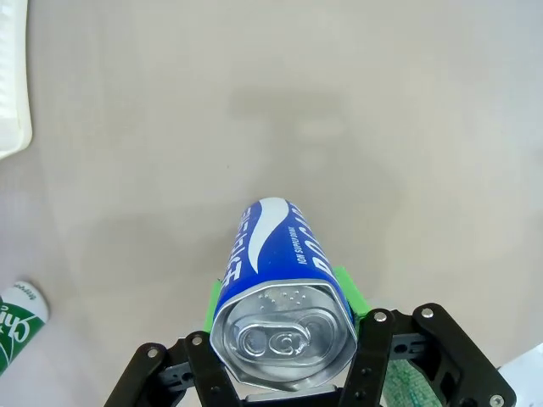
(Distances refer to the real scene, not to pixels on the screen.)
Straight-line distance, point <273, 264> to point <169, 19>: 7.6in.
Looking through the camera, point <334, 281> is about 4.4in away.
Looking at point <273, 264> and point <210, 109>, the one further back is point <210, 109>.
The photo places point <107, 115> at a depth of 8.1in.
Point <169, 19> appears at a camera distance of 7.5in.
